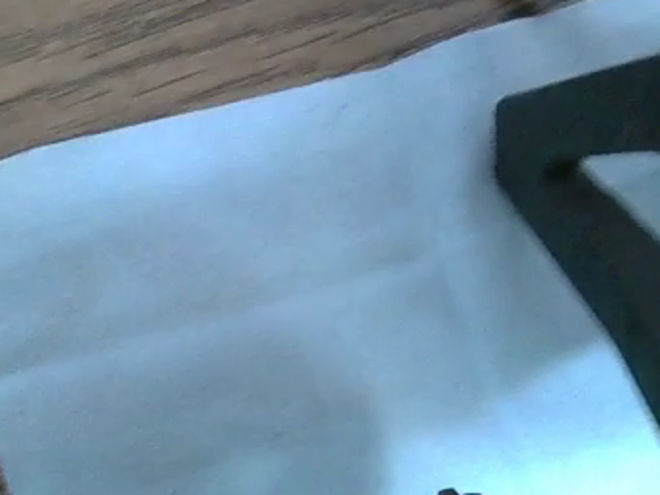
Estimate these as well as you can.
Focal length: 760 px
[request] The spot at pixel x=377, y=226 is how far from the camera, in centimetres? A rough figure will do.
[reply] ~12 cm
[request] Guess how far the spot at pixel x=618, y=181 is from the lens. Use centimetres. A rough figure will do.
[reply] ~14 cm
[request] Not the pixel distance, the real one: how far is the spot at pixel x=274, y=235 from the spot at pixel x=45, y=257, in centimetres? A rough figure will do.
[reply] ~3 cm
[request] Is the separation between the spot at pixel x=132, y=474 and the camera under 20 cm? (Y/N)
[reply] Y
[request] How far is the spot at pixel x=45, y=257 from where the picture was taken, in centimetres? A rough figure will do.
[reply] ~11 cm
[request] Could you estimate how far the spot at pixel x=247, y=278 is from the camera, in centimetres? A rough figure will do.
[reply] ~12 cm
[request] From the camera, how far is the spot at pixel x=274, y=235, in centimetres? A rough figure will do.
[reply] ~12 cm
